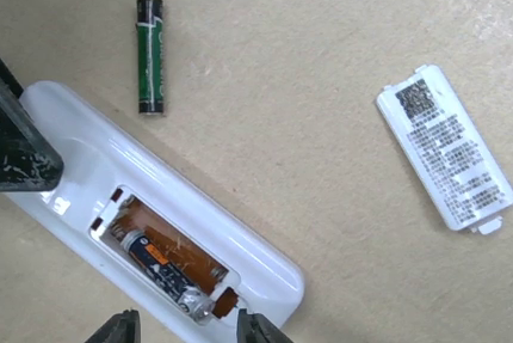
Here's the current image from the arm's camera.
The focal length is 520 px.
<question>Could you estimate how far the battery at (x=149, y=4) is from the camera in millimetres?</question>
<answer>~192 mm</answer>
<question>Should the end effector go left or right so it's aligned with the battery at (x=149, y=4)?</question>
<answer>Left</answer>
